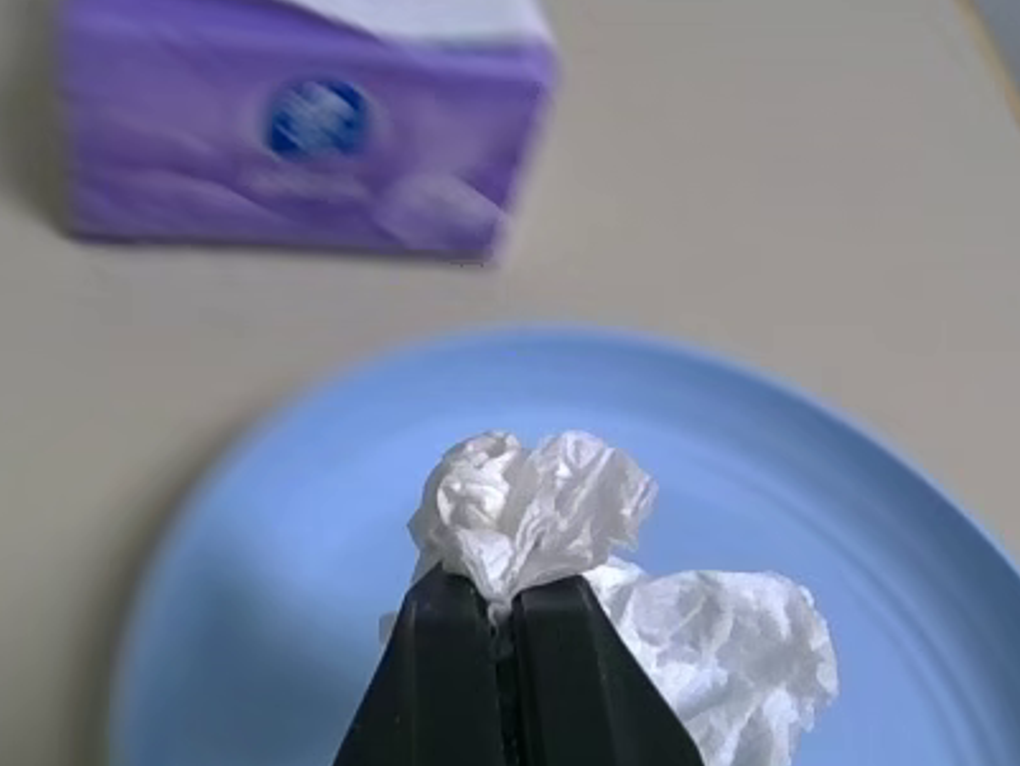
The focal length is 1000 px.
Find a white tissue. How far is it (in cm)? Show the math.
Location: (736, 650)
Opposite edges: (445, 454), (803, 732)
Size in pixels = sqrt((803 - 445)^2 + (732 - 454)^2) = 453 px
Physical size: about 6.0 cm
Depth = focal length * physical size / size in pixels = 1000 * 6.0 / 453 = 13.2 cm
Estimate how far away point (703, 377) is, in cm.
25.7
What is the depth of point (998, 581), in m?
0.244
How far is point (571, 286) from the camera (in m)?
0.300
